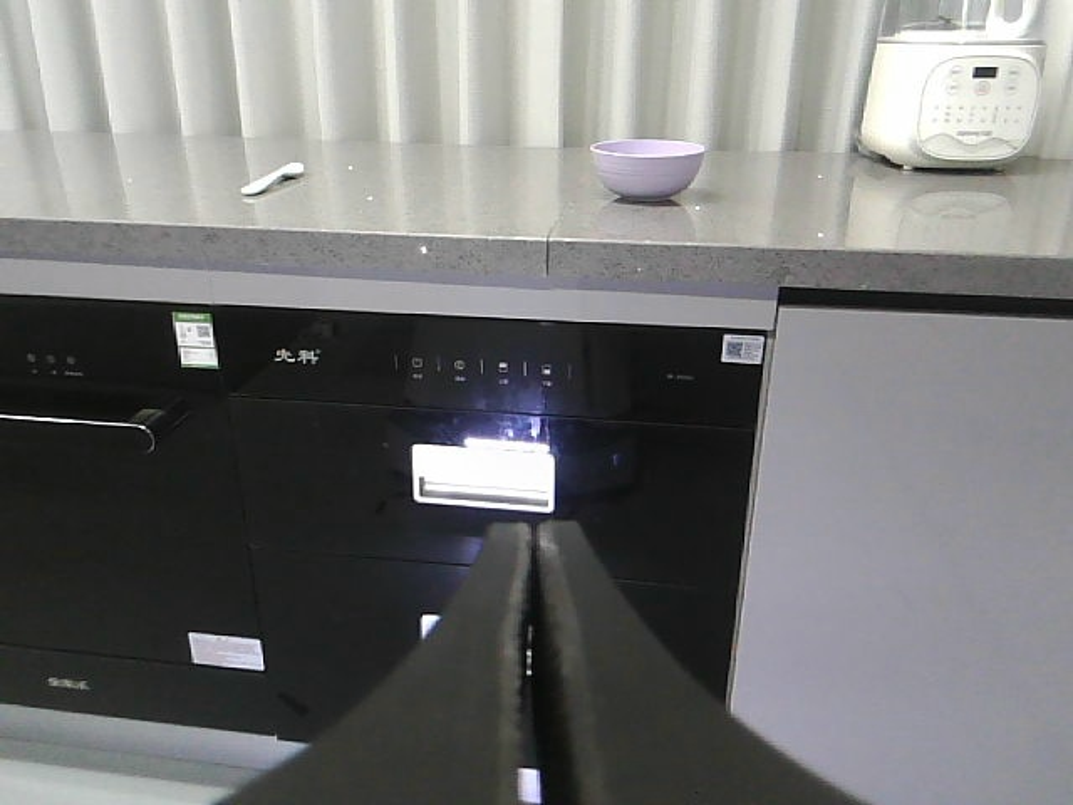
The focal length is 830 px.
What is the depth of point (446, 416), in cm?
92.4
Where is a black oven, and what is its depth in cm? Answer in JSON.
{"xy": [393, 435], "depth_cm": 94.3}
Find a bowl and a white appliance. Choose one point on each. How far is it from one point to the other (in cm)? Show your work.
Bowl: pixel (634, 168), depth ≈ 92.8 cm
White appliance: pixel (951, 101), depth ≈ 109.9 cm
Offset across the image ≈ 45.4 cm
Depth offset = 109.9 − 92.8 = 17.1 cm
Distance = √(offset across the image² + depth offset²) = √(45.4² + 17.1²) = 48.5 cm
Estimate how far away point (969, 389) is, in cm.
82.1
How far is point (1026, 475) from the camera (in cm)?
84.8
